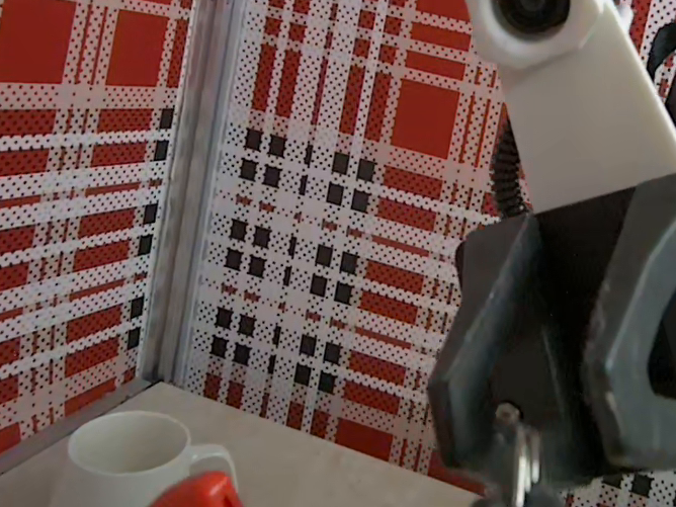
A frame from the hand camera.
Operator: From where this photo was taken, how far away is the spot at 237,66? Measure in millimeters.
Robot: 813
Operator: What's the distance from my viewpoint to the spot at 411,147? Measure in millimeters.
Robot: 744
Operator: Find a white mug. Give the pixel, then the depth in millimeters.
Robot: 117,493, 549 millimetres
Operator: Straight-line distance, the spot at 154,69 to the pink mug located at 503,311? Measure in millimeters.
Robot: no pink mug in this image
